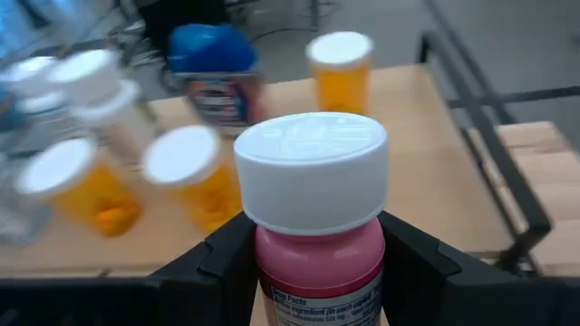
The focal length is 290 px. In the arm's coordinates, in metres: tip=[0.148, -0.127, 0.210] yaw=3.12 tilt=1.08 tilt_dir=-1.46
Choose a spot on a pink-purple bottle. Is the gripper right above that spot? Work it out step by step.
Pink-purple bottle: pixel (311, 181)
Spot straight below the gripper: (316, 215)
Error right in the image ≈ 0.005 m
Error up in the image ≈ -0.017 m, after correcting for the viewing angle (in raw pixels, the point is above the landing spot)
Image right, in the arm's axes = (cos(yaw), sin(yaw)) = (cos(3.12), sin(3.12)) = (-1.000, 0.022)
Image up, in the arm's axes = (-sin(yaw), cos(yaw)) = (-0.022, -1.000)
Move = error right * image right + error up * image up = 0.005 * (-1.000, 0.022) + (-0.017) * (-0.022, -1.000) = (-0.005, 0.017) m
Goal = tip + move = (0.148, -0.127) + (-0.005, 0.017) = (0.143, -0.110) m
Distance to move = sqrt((-0.005)^2 + 0.017^2) = 0.018 m
Lined up (within 0.02 m)? 0.018 < 0.02, so yes
